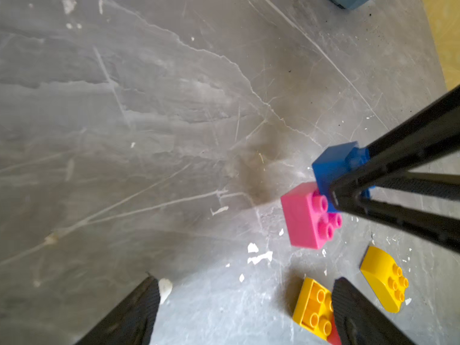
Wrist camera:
In the pointing direction, the distance still to close between the jaws and the pink square brick at (312, 224) is 2.8 cm.
To line up with the pink square brick at (312, 224), the gripper must shift right.
